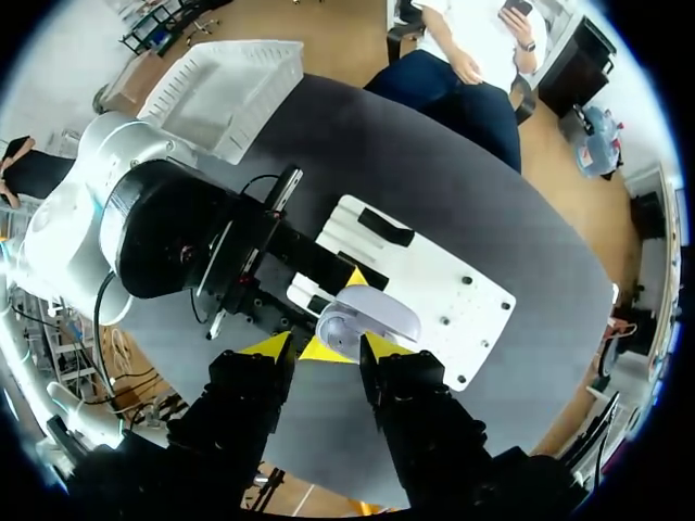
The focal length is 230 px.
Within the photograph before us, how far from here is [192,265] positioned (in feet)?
0.367

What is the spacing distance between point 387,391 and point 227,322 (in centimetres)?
31.3

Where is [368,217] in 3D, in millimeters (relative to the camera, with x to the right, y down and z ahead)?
(40, -42, 267)

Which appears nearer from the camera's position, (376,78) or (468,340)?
(468,340)

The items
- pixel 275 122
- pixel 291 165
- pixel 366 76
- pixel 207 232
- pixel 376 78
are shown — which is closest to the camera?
pixel 207 232

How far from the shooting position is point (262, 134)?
33.1cm

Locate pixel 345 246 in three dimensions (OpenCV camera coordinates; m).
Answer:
(0.014, -0.008, 0.293)

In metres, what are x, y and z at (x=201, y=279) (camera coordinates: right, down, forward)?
(-0.084, 0.017, 0.128)

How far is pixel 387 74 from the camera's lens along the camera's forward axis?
55.9 centimetres

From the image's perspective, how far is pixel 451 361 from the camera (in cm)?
26.4

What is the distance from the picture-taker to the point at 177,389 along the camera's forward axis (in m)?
0.326

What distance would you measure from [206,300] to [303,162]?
25.2cm

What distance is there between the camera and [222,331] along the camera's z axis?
31.6 cm

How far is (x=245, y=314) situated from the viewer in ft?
0.452

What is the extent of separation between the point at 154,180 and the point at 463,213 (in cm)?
33.3

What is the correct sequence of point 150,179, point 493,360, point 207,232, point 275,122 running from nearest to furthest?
point 150,179
point 207,232
point 493,360
point 275,122

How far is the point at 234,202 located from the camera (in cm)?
12.5

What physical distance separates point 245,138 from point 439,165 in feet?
0.974

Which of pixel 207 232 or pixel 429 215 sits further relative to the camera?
pixel 429 215

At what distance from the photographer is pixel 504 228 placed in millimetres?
272

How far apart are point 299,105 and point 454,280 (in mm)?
362

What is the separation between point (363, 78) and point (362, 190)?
134.6 centimetres

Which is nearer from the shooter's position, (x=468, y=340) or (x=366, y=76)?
(x=468, y=340)
